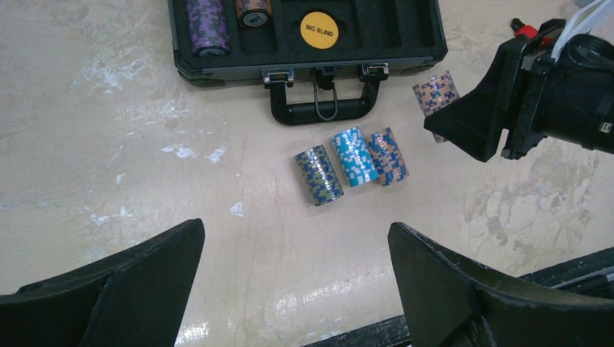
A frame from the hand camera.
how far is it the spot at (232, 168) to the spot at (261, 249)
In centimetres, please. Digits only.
10.4
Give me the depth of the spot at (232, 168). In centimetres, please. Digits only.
37.7
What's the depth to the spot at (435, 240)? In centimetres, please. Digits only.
43.9
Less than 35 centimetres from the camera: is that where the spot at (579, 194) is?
No.
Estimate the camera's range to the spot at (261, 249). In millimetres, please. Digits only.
378
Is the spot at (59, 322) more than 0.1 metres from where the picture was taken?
No.
